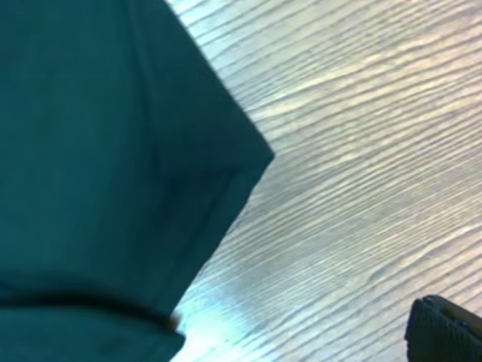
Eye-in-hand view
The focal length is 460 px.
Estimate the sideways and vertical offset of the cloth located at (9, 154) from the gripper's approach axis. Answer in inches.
left by 5.6 in, down by 3.0 in
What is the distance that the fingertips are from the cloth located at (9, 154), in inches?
11.5 in
